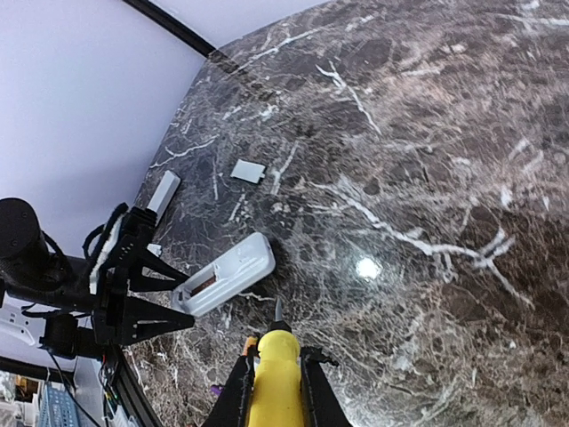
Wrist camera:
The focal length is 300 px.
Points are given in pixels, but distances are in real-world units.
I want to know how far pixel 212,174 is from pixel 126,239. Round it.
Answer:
Best guess: 25 cm.
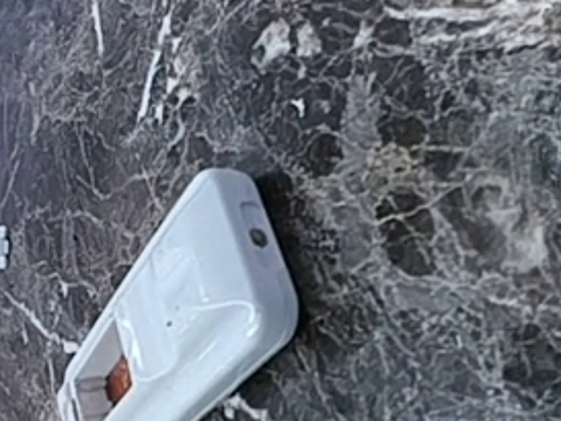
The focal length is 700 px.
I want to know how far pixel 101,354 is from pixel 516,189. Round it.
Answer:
Best guess: 15 cm.
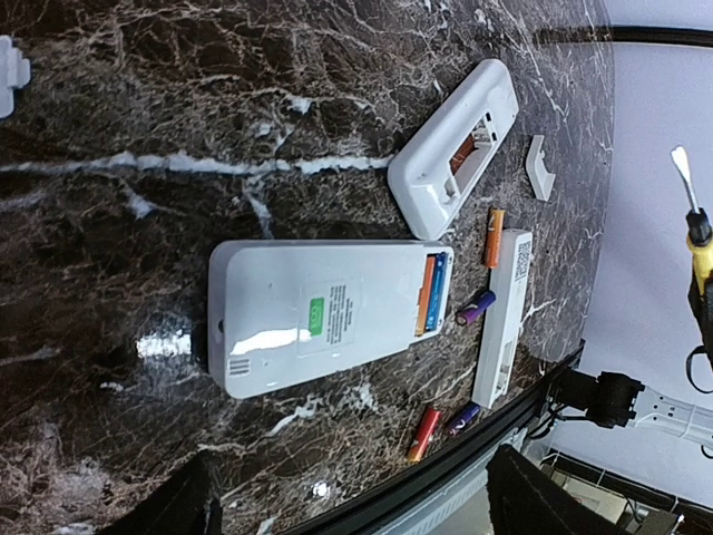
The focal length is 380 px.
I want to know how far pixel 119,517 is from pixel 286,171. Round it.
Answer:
Best guess: 16 cm.
